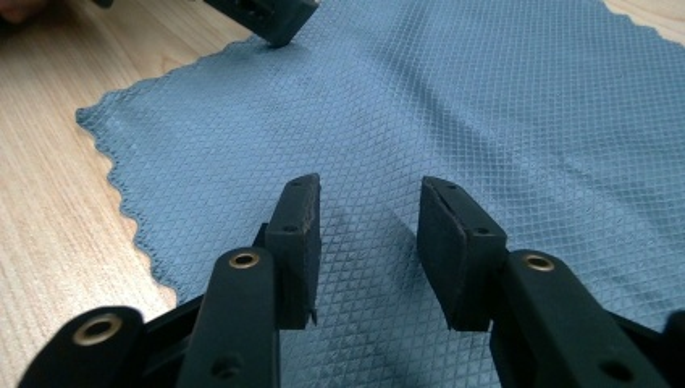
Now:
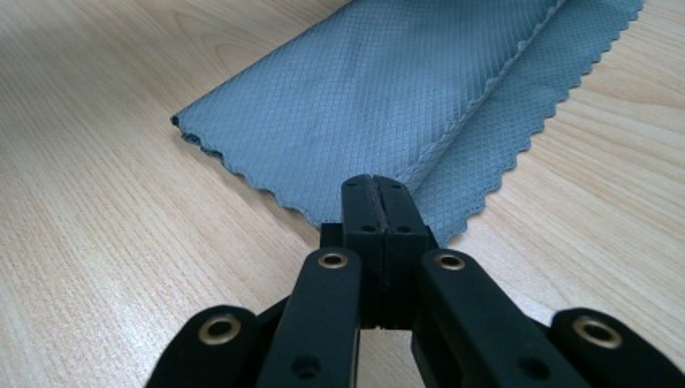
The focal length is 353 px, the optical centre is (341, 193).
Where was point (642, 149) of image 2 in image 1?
out of view
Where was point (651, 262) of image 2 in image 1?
out of view
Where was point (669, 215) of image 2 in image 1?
out of view
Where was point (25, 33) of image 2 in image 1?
out of view
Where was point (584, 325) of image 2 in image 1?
on the gripper
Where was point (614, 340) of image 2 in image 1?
on the gripper
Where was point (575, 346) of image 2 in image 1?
on the gripper
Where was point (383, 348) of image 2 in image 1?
out of view
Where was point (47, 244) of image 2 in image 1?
out of view
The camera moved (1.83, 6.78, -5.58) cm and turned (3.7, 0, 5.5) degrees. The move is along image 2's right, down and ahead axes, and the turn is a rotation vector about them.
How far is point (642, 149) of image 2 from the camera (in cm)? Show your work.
In image 1: out of view, so can't triangulate
Estimated depth: about 14.7 cm
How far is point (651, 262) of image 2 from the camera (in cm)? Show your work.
In image 1: out of view, so can't triangulate
Estimated depth: about 11.8 cm
